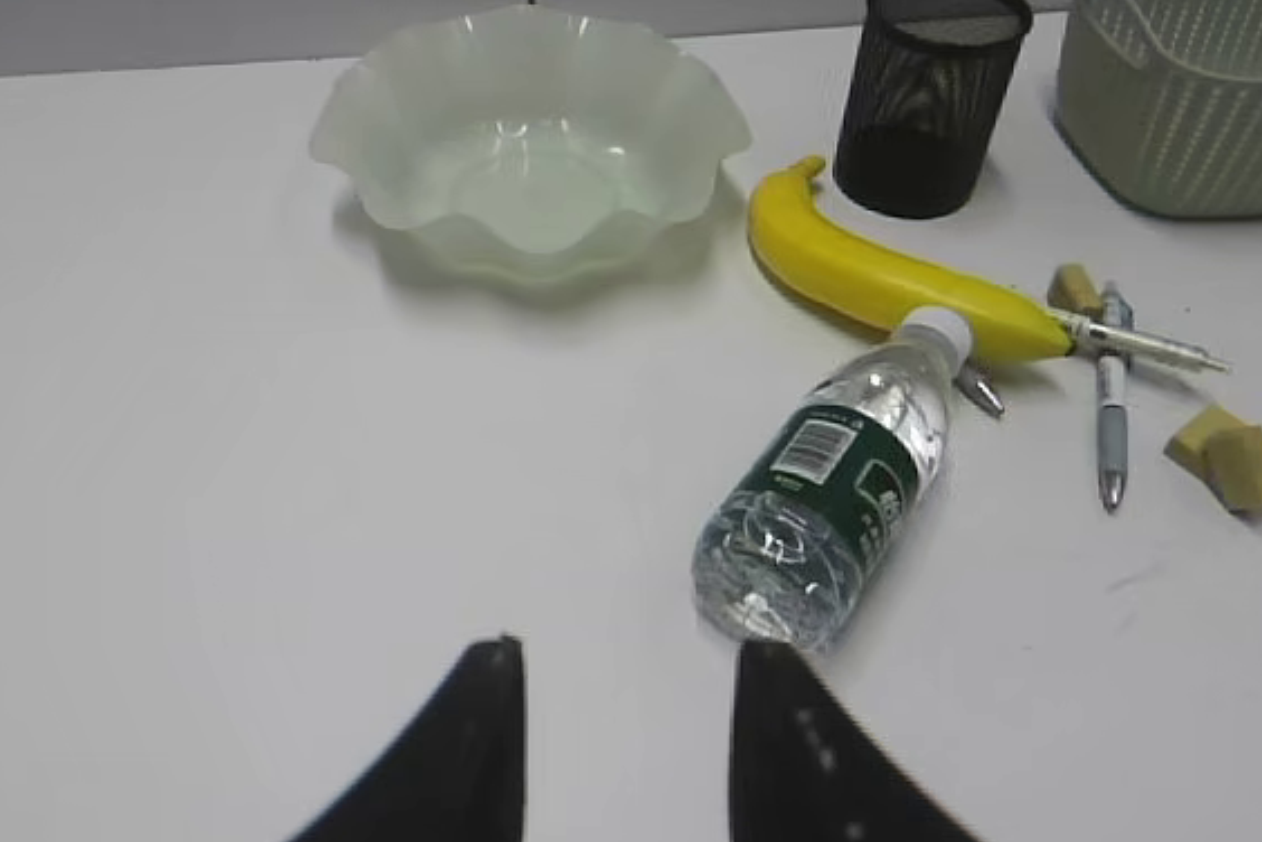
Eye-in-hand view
Q1. If we want the banana and the small yellow block at 1187,446 less likely to touch, which way should the small yellow block at 1187,446 be nudged sideways in the picture, left or right?
A1. right

Q2. To make the dull yellow eraser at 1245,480 bump the bottle at 788,554 by a sideways shove, should the shove go leftward or rightward, as the camera sees it?
A2. leftward

Q3. Would pushing the small yellow block at 1187,446 toward the banana send it rightward in this image?
A3. no

Q4. If a lidar swept both from the same distance, which of the dull yellow eraser or the bottle at 788,554 would it hit with fewer beams?
A4. the dull yellow eraser

Q5. If the dull yellow eraser were pushed sideways toward the image's middle, would it go right or left?
A5. left

Q6. A snug case is made for the bottle at 788,554 and another for the dull yellow eraser. Which case should the gripper reach for to store the bottle at 788,554, the smaller box or the bigger box?
A6. the bigger box

